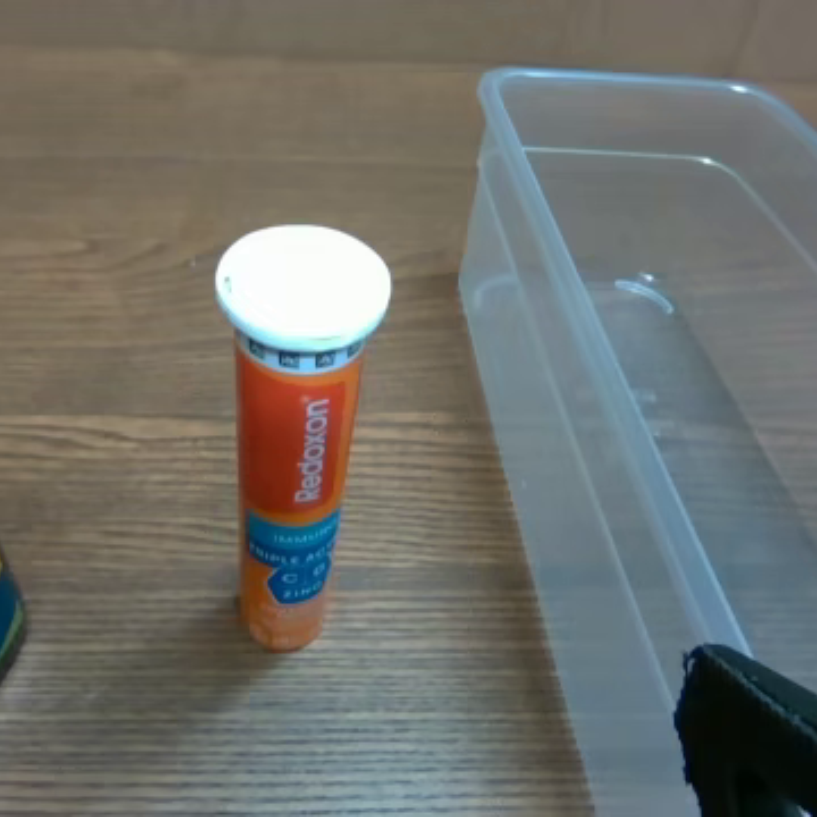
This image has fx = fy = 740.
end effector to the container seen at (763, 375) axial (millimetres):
220
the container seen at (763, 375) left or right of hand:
right
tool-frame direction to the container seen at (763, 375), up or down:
down
